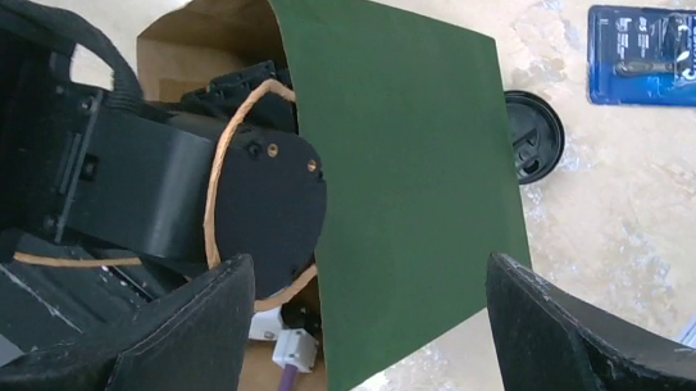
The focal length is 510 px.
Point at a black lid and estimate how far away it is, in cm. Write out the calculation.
Position in the image: (536, 127)
Edge pixels: (531, 94), (544, 175)
Span in pixels = sqrt((544 - 531)**2 + (175 - 94)**2) = 82 px
Real span ~ 8.0 cm
Distance = focal length * real span / span in pixels = 510 * 8.0 / 82 = 49.8 cm
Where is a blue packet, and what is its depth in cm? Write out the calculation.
Position in the image: (653, 57)
Edge pixels: (676, 105), (680, 10)
Span in pixels = sqrt((680 - 676)**2 + (105 - 10)**2) = 95 px
Real span ~ 9.9 cm
Distance = focal length * real span / span in pixels = 510 * 9.9 / 95 = 53.1 cm
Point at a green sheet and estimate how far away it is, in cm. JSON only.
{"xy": [403, 110], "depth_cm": 29.8}
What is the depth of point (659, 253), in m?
0.523
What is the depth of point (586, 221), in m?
0.520
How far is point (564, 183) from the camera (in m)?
0.519
